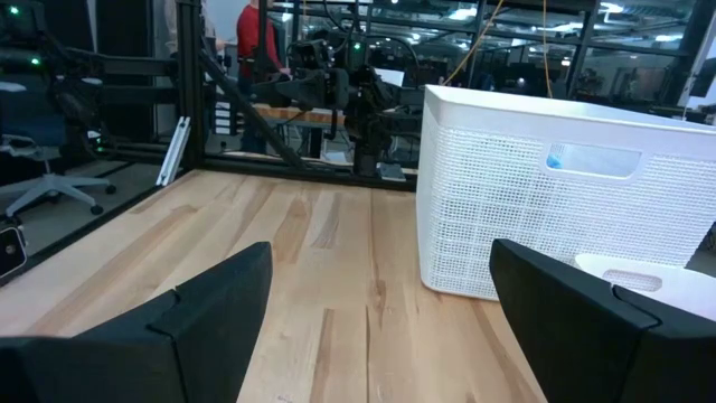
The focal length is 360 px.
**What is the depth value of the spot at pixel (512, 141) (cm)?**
Approximately 37.5 cm.

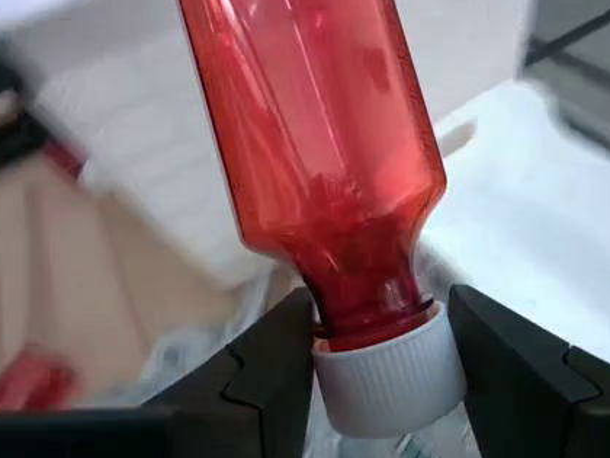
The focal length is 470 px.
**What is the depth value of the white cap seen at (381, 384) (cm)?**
Approximately 8.3 cm.

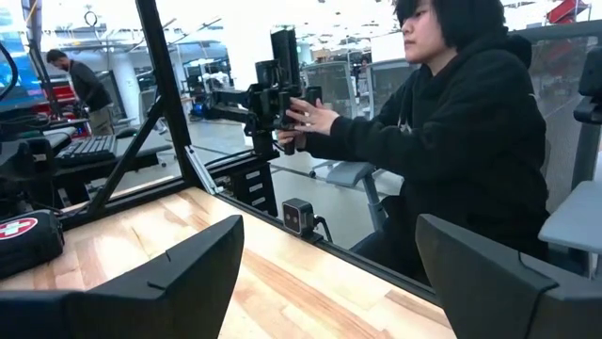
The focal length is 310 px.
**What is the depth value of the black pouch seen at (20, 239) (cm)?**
Approximately 48.7 cm.

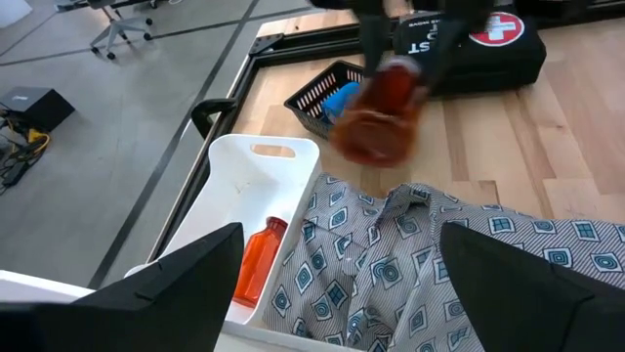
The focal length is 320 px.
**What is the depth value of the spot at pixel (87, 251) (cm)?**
Approximately 162.4 cm.

